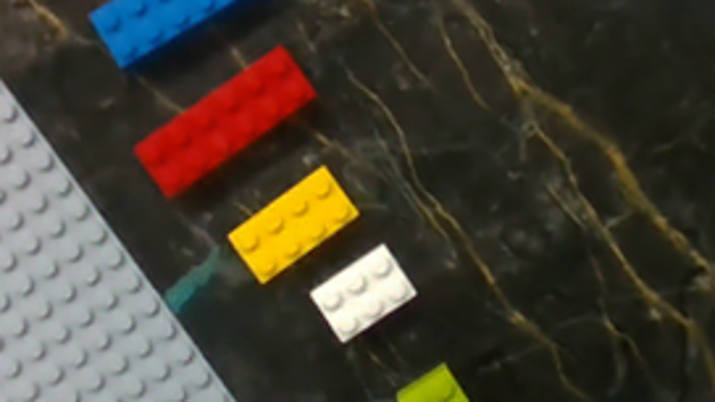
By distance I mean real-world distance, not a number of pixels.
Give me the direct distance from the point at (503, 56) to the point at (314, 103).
about 5.2 cm
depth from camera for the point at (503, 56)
about 31.8 cm
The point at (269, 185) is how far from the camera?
about 31.9 cm
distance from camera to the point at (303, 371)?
about 32.0 cm
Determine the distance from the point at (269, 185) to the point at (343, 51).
about 4.1 cm
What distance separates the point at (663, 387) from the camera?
about 32.0 cm
